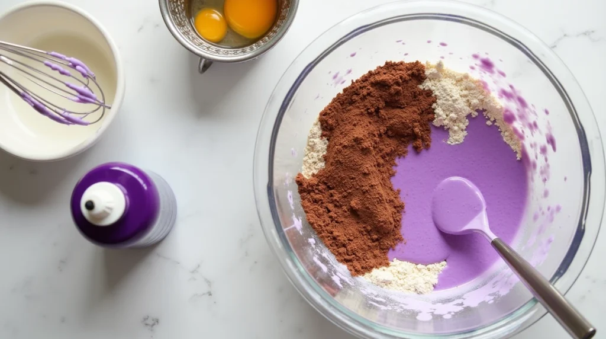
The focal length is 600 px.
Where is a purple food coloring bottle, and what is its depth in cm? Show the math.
Pixel: (123, 206)
Edge pixels: (72, 200), (176, 212)
Size in pixels = √((176 − 72)² + (212 − 200)²) = 105 px
Physical size ≈ 6.9 cm
Distance = focal length × physical size / size in pixels = 600 × 6.9 / 105 = 39.4 cm
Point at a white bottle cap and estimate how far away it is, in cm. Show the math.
Pixel: (103, 204)
Edge pixels: (81, 210), (125, 197)
Size in pixels = √((125 − 81)² + (210 − 197)²) = 46 px
Physical size ≈ 2.8 cm
Distance = focal length × physical size / size in pixels = 600 × 2.8 / 46 = 36.5 cm
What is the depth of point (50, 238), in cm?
46.1
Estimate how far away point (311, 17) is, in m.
0.447
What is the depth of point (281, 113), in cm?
41.3
